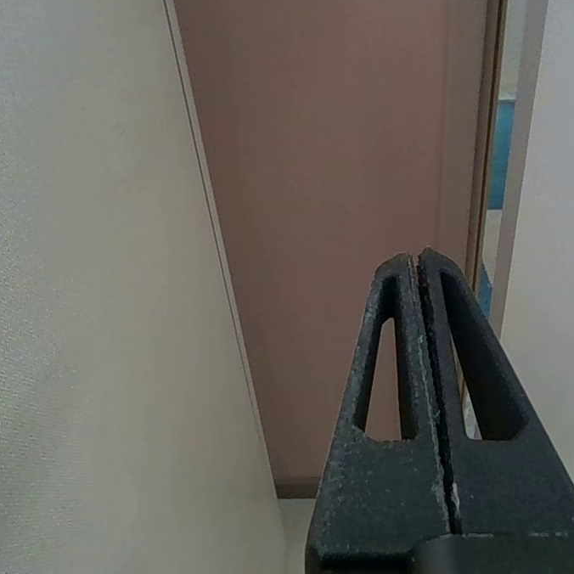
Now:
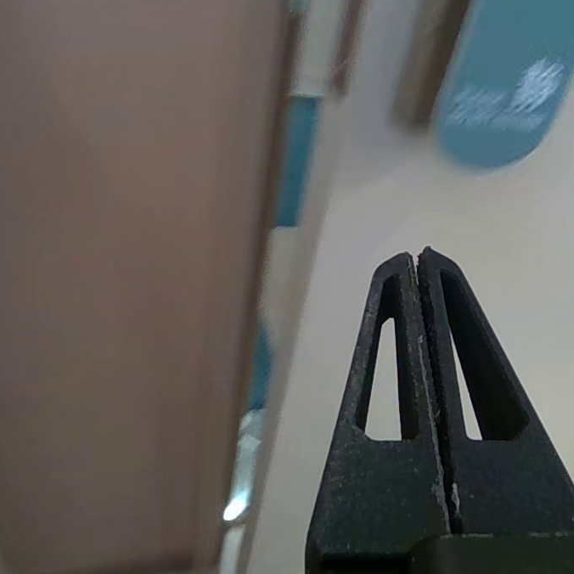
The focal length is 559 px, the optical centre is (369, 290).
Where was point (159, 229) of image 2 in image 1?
[394, 78]
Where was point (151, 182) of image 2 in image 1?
[389, 24]
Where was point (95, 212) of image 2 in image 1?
[341, 58]
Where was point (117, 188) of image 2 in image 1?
[360, 31]
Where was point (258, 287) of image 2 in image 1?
[489, 116]
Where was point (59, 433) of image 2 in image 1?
[302, 308]
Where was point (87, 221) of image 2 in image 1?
[333, 68]
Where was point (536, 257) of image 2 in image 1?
out of view
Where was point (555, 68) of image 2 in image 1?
out of view
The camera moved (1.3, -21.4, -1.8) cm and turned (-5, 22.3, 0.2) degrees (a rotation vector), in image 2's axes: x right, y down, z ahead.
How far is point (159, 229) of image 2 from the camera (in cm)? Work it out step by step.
In image 1: (394, 78)
Lens distortion: small
Without the rotation = (394, 78) rotated by (5, -22.3, -0.2) degrees = (164, 4)
Disparity in y = 4 - 229 = -225 px
Pixels from centre = 4 - 290 = -286 px
Depth = (focal length * move down - pixels from centre * move ahead) / disparity = (559 * (-21.4) - (-286) * (-1.8)) / (-225) = (-11962.6 - 514.8) / (-225) = -12477.4 / (-225) = 55.5 cm
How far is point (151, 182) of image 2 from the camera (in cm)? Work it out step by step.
In image 1: (389, 24)
Lens distortion: small
Without the rotation = (389, 24) rotated by (5, -22.3, -0.2) degrees = (157, -59)
Disparity in y = -59 - 182 = -241 px
Pixels from centre = -59 - 290 = -349 px
Depth = (focal length * move down - pixels from centre * move ahead) / disparity = (559 * (-21.4) - (-349) * (-1.8)) / (-241) = (-11962.6 - 628.2) / (-241) = -12590.8 / (-241) = 52.2 cm
